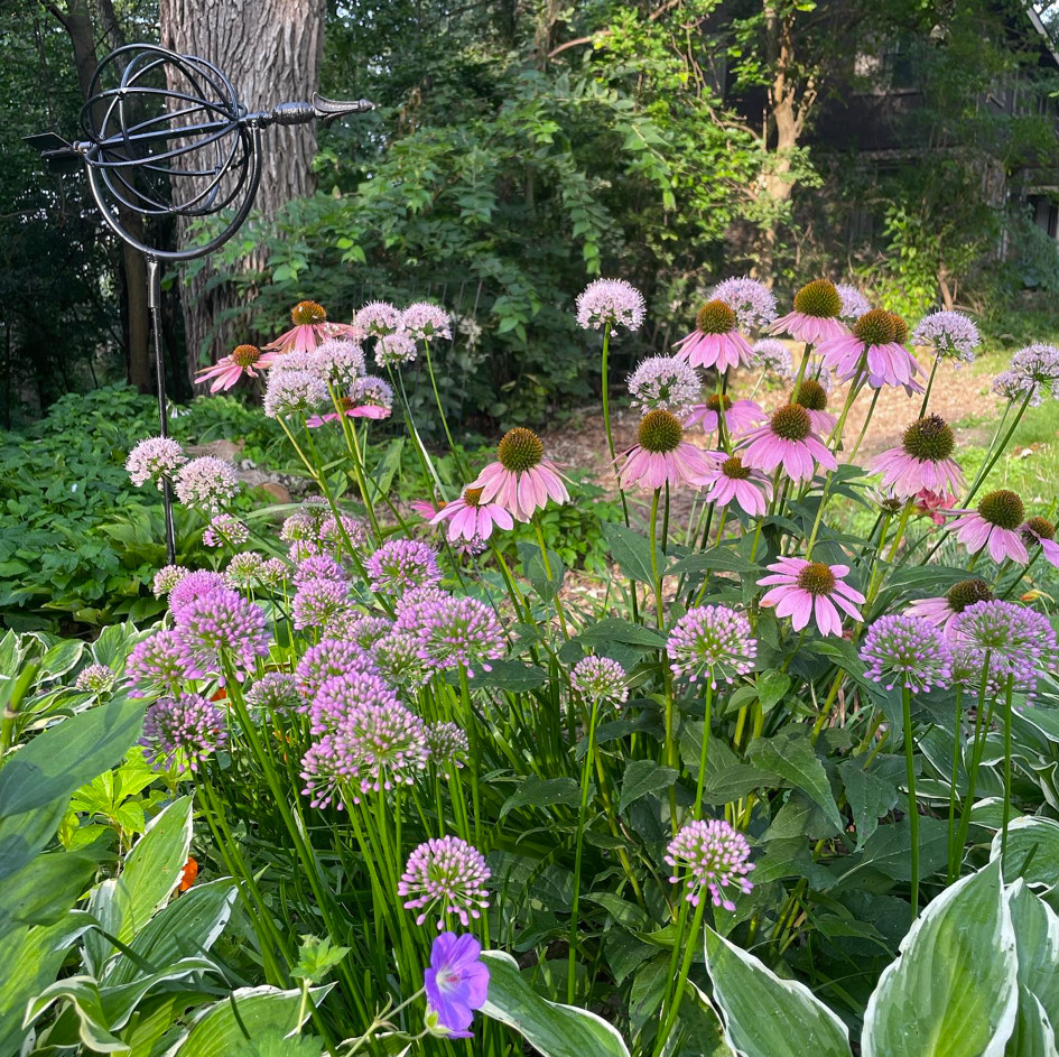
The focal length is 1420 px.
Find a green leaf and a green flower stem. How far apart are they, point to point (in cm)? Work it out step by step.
Green leaf: pixel (797, 767), depth ≈ 110.3 cm
Green flower stem: pixel (577, 852), depth ≈ 103.3 cm
Gap in the image plane ≈ 18.0 cm
Depth gap = 110.3 - 103.3 = 7.0 cm
Distance = √(gap in the image plane² + depth gap²) = √(18.0² + 7.0²) = 19.3 cm
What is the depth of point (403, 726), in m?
0.975
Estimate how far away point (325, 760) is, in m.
0.986
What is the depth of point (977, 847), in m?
1.359
